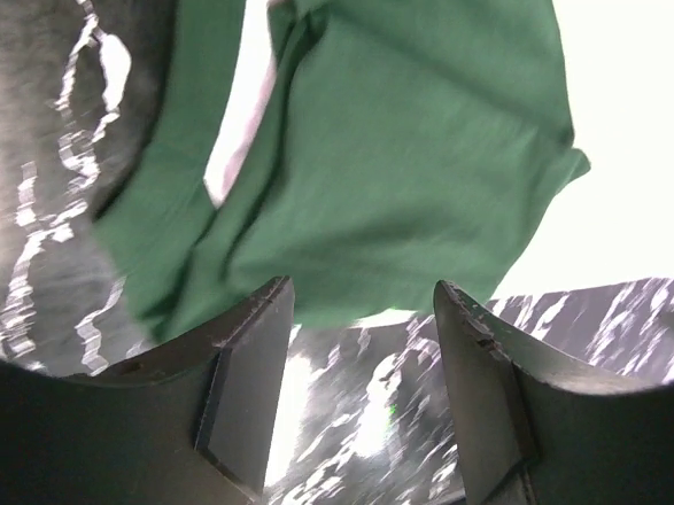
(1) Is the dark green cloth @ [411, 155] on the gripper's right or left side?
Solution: right
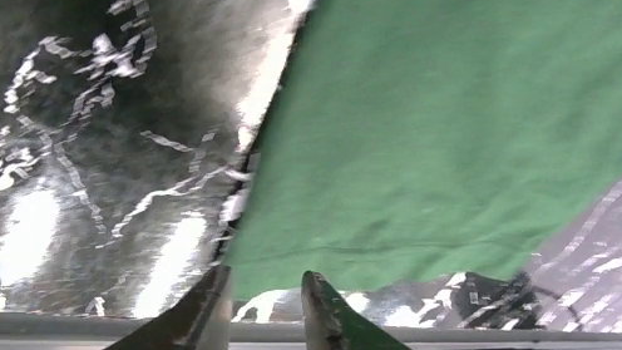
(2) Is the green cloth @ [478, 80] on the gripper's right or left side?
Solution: right
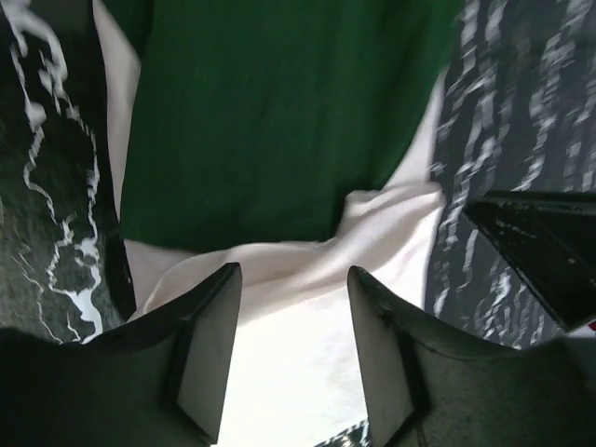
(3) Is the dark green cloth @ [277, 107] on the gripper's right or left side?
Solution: left
